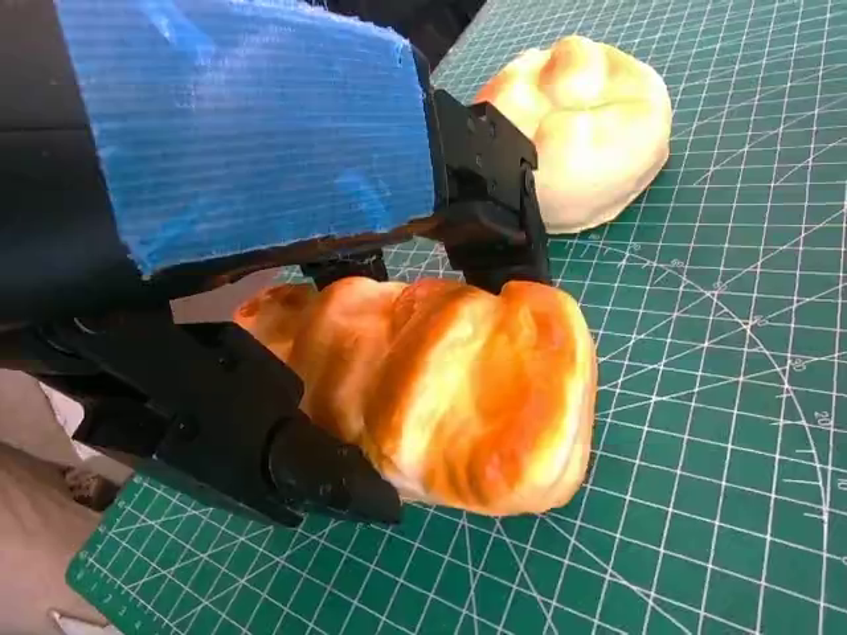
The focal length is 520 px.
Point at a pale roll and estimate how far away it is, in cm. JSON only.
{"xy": [590, 125], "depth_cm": 16.4}
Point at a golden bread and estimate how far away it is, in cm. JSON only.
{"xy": [445, 382], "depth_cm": 10.9}
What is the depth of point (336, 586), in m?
0.140
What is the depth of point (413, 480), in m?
0.108
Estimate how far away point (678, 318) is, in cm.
15.1
